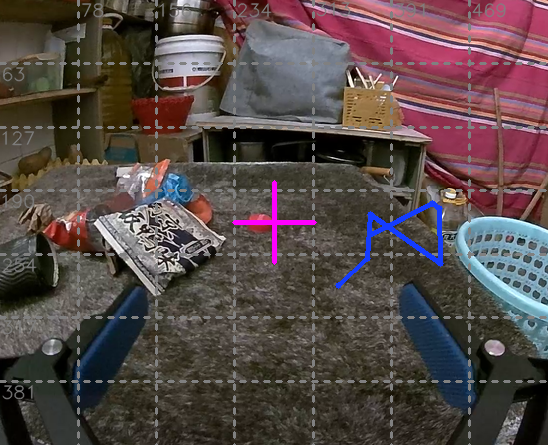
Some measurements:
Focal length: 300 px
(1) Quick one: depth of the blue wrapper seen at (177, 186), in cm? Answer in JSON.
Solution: {"value_cm": 38.4}
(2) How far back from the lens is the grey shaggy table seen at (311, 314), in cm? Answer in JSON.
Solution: {"value_cm": 23.7}
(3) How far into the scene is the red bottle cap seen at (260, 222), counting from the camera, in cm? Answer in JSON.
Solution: {"value_cm": 37.6}
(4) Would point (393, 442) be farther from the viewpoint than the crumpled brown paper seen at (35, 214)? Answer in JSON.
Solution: {"value": false}
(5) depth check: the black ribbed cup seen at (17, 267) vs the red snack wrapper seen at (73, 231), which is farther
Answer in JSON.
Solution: {"value": "red snack wrapper"}
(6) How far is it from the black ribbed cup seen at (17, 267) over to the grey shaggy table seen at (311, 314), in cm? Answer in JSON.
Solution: {"value_cm": 26.5}
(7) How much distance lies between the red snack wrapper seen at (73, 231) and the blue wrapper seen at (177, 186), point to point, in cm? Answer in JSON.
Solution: {"value_cm": 15.3}
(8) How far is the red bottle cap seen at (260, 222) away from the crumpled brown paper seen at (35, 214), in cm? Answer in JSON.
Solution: {"value_cm": 31.6}
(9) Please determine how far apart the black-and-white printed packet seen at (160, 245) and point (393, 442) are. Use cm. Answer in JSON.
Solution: {"value_cm": 24.7}
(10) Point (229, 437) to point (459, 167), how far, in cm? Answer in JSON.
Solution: {"value_cm": 146.7}
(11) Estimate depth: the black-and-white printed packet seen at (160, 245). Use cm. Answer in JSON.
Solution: {"value_cm": 27.2}
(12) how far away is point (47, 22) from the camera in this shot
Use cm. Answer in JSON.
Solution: {"value_cm": 67.0}
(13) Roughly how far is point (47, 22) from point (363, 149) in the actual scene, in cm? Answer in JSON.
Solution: {"value_cm": 127.8}
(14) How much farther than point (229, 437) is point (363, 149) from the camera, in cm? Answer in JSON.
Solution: {"value_cm": 92.8}
